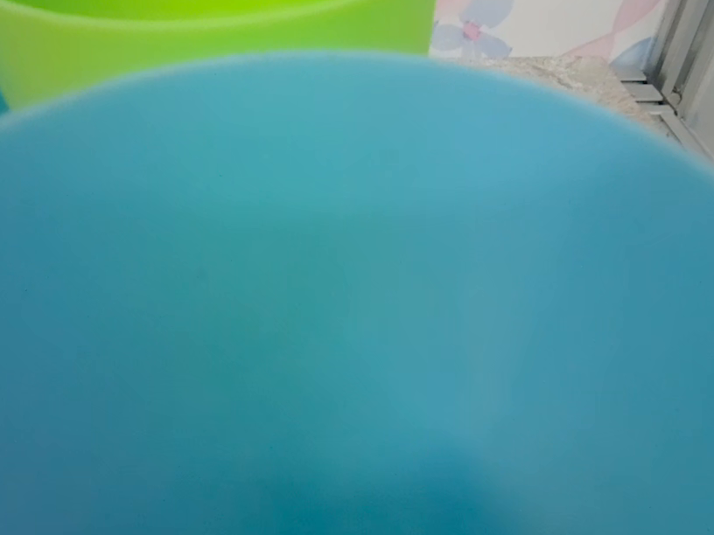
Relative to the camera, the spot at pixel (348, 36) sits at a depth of 8 cm.
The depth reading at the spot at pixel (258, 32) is 7 cm.
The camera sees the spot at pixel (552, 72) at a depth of 43 cm.
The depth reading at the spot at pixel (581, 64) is 44 cm.
